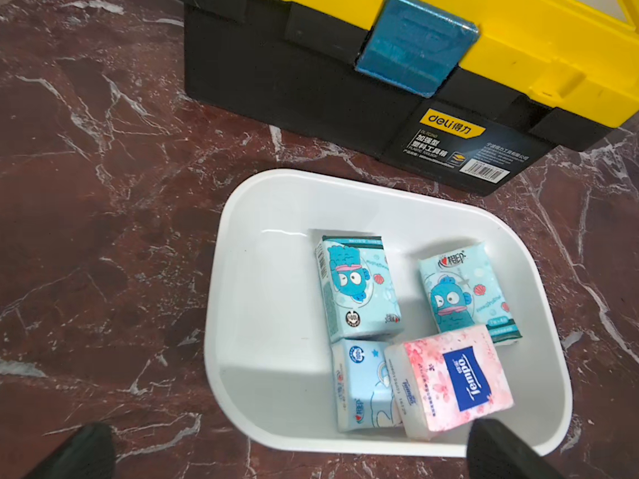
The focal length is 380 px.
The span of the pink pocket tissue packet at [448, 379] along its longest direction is 3.0 in.
